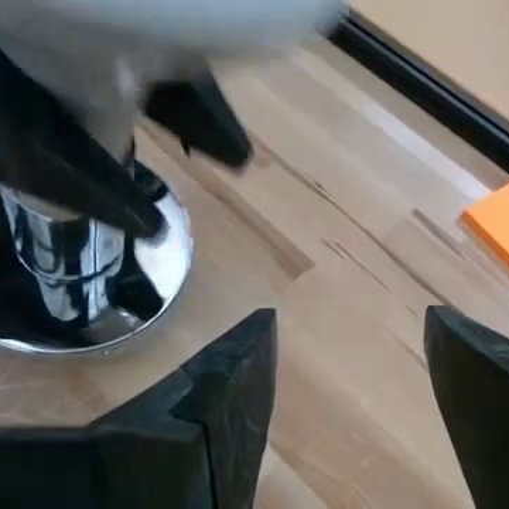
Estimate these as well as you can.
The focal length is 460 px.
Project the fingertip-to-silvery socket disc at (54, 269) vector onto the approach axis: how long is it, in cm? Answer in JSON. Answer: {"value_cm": 7.1}
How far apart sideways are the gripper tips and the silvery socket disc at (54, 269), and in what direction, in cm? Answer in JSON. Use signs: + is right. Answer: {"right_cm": -11.3}
